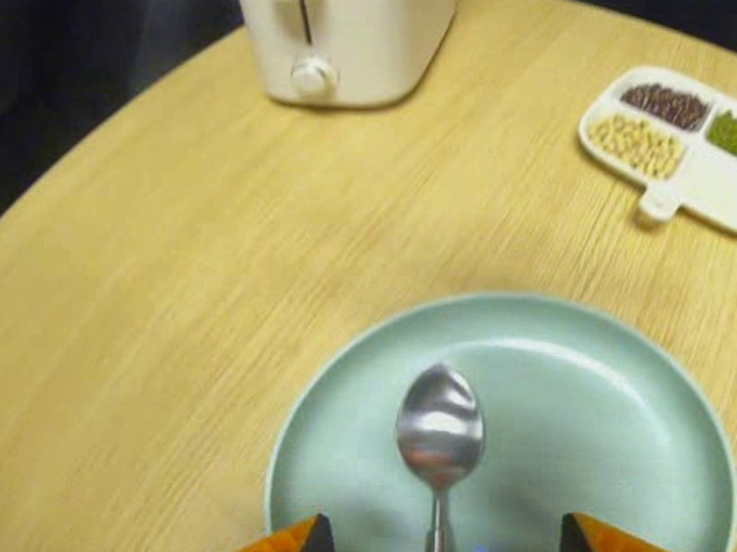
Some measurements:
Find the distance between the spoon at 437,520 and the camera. ~0.208m
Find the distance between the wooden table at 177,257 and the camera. ~0.341m
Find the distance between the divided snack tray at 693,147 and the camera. ~0.340m
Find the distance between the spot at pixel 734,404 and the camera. ~0.234m
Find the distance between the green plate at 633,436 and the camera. ~0.224m
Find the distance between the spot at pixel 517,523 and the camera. ~0.212m
